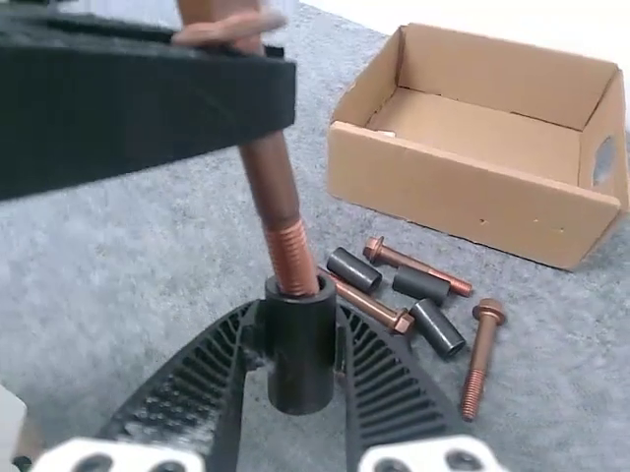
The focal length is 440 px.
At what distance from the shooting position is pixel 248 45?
95 millimetres

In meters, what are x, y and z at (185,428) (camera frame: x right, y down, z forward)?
(-0.026, 0.036, 0.082)

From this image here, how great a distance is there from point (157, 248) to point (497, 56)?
0.33 m

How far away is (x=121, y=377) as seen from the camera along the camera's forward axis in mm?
251

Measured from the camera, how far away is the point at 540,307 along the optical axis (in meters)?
0.29

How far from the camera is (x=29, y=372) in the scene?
24.9 centimetres

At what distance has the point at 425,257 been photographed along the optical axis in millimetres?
317

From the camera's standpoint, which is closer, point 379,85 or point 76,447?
point 76,447

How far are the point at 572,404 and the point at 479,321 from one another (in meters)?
0.07

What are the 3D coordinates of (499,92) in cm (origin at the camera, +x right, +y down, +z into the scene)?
(16.1, -13.2, 41.1)

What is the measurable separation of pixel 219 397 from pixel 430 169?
0.23 metres

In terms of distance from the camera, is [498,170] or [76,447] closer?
[76,447]

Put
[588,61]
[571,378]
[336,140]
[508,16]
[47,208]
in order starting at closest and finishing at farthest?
1. [571,378]
2. [336,140]
3. [47,208]
4. [588,61]
5. [508,16]

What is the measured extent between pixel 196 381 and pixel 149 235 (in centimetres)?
24.9

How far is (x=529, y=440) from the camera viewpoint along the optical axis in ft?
0.78

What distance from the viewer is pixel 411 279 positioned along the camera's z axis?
285 millimetres

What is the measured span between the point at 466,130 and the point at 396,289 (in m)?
0.20

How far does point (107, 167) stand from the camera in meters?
0.08

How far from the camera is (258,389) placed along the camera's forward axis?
0.25 metres

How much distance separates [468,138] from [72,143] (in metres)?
0.38

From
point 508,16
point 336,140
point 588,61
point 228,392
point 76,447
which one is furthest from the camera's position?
point 508,16

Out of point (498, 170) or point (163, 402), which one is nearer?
point (163, 402)

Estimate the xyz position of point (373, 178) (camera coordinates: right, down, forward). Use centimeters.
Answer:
(3.5, -4.1, 31.7)
